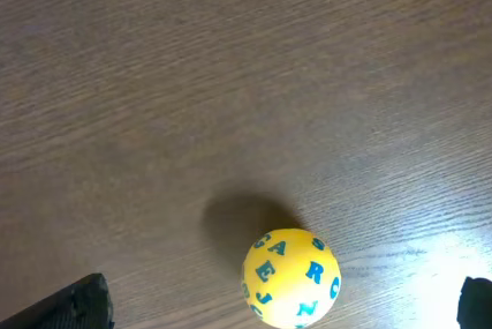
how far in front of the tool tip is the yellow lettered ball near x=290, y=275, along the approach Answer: 10.5cm
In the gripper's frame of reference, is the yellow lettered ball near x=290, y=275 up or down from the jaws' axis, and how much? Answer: down 8.8cm
